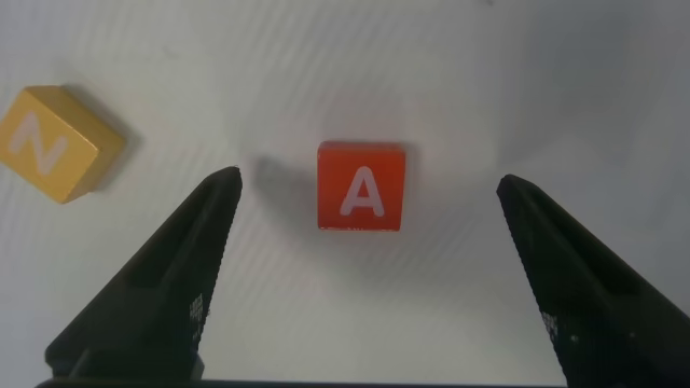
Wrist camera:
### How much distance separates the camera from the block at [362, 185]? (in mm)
122 mm

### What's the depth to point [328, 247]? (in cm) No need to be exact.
15 cm

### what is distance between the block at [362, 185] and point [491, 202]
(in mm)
56 mm

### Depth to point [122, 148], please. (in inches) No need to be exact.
5 in

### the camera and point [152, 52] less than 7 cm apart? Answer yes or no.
no

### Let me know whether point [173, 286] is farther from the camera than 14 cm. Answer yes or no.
no

